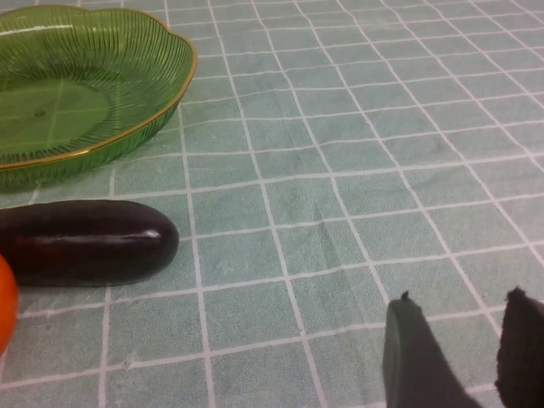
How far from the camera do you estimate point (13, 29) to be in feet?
1.49

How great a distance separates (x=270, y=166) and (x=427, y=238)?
11.7 centimetres

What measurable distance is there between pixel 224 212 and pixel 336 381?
130mm

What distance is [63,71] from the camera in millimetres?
457

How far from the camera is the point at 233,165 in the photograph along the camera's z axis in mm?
362

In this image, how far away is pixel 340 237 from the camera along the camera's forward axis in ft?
1.02

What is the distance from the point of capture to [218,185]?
34.5cm

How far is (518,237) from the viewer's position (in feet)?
1.02

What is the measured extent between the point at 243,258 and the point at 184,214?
0.05m

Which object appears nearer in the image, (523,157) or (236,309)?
(236,309)

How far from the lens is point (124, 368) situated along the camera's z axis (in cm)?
24.1

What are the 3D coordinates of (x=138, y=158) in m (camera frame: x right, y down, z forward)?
(-0.094, -0.032, 0.363)

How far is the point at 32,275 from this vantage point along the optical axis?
0.26 metres

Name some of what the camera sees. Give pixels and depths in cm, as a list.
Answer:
- eggplant [69,241]: 25.6 cm

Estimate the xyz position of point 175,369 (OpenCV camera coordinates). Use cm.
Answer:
(-4.5, 7.8, 24.1)

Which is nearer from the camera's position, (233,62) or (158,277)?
(158,277)

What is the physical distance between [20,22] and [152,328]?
0.34 metres

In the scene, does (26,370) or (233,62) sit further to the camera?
(233,62)
